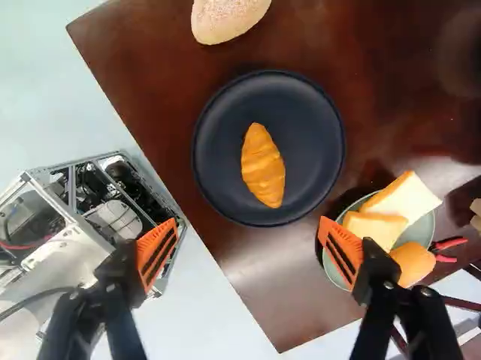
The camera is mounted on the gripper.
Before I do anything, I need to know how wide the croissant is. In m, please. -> approximately 0.066 metres
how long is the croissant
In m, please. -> approximately 0.120 metres
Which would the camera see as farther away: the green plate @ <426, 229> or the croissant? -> the green plate
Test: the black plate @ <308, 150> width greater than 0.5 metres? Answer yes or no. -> no
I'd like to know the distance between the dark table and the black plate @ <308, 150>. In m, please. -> approximately 0.348 metres
